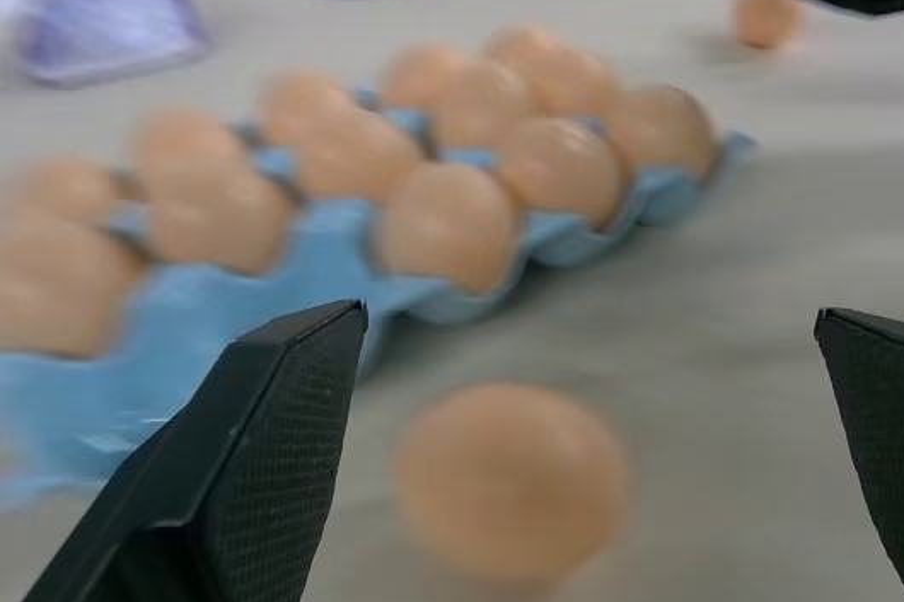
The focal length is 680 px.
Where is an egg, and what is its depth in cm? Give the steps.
Position in the image: (449, 225)
Endpoints: (387, 207), (519, 243)
Span in the image = √((519 − 387)² + (243 − 207)²) = 137 px
Actual span ≈ 4.2 cm
Distance from the camera = focal length × actual span ÷ span in the image = 680 × 4.2 ÷ 137 = 20.8 cm
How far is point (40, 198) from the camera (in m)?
0.20
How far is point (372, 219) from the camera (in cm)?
21.2
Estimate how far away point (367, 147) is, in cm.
22.1
